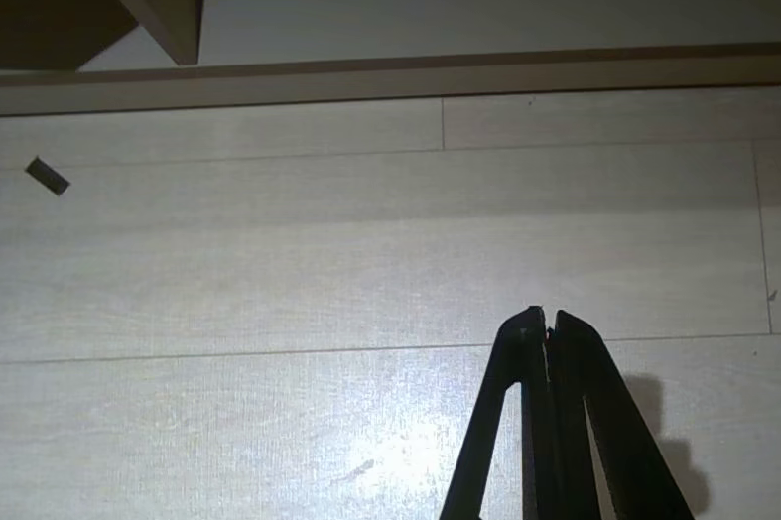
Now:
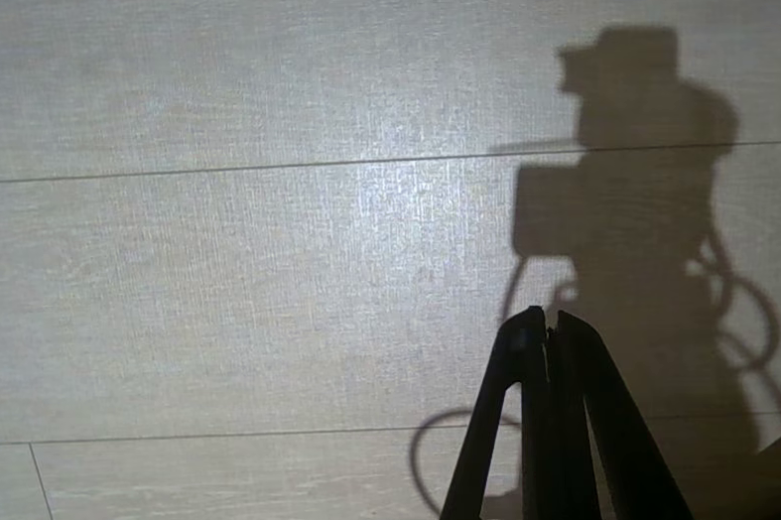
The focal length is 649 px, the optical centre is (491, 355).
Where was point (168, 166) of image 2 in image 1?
[263, 349]
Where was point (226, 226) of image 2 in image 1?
[297, 392]
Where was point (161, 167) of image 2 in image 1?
[258, 349]
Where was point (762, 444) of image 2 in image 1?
out of view
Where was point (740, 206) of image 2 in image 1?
[674, 381]
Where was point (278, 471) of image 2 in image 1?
out of view
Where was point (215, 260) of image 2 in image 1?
[285, 417]
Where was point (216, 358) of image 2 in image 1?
[272, 495]
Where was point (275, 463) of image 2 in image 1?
out of view
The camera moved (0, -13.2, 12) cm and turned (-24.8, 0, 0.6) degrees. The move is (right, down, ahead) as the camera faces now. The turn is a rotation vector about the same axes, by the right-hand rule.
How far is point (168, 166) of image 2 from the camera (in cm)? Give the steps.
Same point in image 1: (263, 349)
Lens distortion: small
With the camera's turn undone = (263, 349) rotated by (24.8, 0, -0.6) degrees = (237, 51)
Disparity in y = 51 - 166 = -115 px
Pixels from centre = 51 - 355 = -304 px
Depth = (focal length * move down - pixels from centre * move ahead) / disparity = (649 * (-13.2) - (-304) * 12) / (-115) = (-8566.8 - (-3648)) / (-115) = -4918.8 / (-115) = 42.8 cm
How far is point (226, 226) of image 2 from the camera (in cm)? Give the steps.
Same point in image 1: (297, 392)
Lens distortion: small
With the camera's turn undone = (297, 392) rotated by (24.8, 0, -0.6) degrees = (282, 101)
Disparity in y = 101 - 226 = -125 px
Pixels from centre = 101 - 355 = -254 px
Depth = (focal length * move down - pixels from centre * move ahead) / disparity = (649 * (-13.2) - (-254) * 12) / (-125) = (-8566.8 - (-3048)) / (-125) = -5518.8 / (-125) = 44.2 cm
